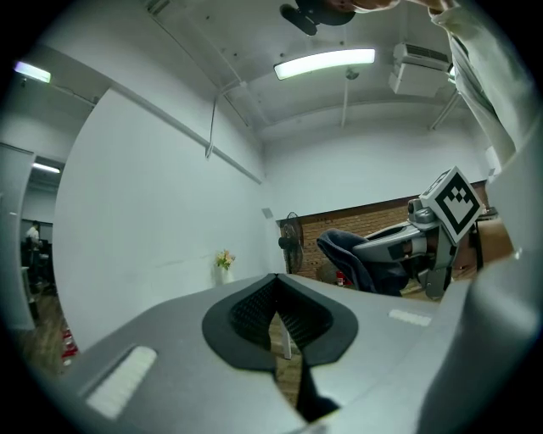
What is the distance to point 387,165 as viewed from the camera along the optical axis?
1.700m

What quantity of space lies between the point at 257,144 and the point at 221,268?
2.250 metres

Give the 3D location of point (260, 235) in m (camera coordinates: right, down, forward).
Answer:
(-0.204, 0.320, 2.016)

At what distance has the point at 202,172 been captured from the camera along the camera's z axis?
3.568 feet

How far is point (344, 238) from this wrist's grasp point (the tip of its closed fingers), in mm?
127

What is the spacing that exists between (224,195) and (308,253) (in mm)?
1719

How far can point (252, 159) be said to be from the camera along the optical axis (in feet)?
6.629

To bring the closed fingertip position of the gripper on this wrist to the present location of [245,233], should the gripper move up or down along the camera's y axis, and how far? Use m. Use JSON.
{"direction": "down", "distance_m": 0.187}

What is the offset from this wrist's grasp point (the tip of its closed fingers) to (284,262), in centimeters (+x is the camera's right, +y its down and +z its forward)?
(21.3, 83.3, 219.9)

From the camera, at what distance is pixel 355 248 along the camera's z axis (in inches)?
6.67

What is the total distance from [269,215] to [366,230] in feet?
5.685

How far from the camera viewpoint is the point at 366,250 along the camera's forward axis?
15.6 centimetres

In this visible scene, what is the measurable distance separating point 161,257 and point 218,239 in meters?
0.556

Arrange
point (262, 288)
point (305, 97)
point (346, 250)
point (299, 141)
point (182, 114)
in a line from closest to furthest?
point (262, 288) < point (346, 250) < point (182, 114) < point (305, 97) < point (299, 141)

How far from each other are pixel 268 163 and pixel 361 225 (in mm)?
2105

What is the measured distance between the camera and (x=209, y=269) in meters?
0.989

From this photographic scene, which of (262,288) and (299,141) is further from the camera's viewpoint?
(299,141)

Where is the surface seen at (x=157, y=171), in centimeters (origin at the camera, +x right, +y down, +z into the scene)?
(-79.6, -30.2, 68.0)

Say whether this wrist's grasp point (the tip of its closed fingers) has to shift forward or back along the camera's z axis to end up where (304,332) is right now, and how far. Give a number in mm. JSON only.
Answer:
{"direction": "back", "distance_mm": 45}

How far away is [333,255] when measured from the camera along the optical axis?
179 mm

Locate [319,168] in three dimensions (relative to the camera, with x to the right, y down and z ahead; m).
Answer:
(0.819, -0.829, 2.106)

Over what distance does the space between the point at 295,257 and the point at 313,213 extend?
85.1cm

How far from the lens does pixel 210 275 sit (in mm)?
985

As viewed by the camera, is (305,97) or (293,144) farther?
(293,144)

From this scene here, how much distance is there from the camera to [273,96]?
164.0cm

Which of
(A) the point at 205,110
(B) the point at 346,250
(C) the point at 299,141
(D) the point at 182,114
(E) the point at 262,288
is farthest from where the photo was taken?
(C) the point at 299,141

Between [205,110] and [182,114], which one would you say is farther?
[205,110]
